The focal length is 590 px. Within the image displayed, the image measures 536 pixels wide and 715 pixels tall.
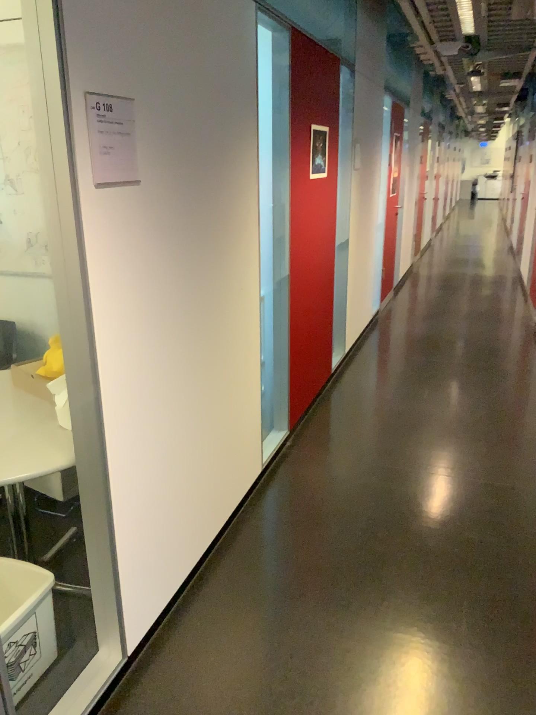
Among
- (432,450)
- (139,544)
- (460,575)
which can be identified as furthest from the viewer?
(432,450)

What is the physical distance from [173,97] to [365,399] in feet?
8.75

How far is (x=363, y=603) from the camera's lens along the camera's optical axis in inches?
85.4

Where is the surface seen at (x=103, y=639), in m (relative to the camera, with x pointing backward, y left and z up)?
(-1.88, 0.52, -0.92)

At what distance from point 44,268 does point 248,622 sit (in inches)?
75.1

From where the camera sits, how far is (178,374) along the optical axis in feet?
6.61

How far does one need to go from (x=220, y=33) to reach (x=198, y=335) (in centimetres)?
108

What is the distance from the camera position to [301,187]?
130 inches

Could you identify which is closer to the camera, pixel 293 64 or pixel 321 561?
pixel 321 561

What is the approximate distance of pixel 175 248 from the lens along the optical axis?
75.4 inches

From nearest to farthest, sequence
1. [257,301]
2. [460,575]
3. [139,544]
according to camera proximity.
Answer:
[139,544] < [460,575] < [257,301]

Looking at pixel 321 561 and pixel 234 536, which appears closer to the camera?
pixel 321 561

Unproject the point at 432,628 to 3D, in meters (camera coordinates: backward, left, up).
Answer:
(-2.05, -0.57, -0.96)

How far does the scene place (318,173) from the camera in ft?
11.6

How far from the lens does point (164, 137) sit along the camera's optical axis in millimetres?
1784

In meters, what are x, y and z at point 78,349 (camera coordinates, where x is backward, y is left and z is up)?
(-1.56, 0.49, 0.00)

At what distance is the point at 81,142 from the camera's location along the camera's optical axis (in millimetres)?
1423

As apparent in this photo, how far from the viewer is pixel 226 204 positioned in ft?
7.52

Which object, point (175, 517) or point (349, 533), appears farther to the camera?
point (349, 533)

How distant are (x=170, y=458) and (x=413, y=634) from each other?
3.35ft

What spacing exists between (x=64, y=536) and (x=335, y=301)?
244 centimetres

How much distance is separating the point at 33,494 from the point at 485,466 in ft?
7.44

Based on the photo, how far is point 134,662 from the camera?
6.23ft
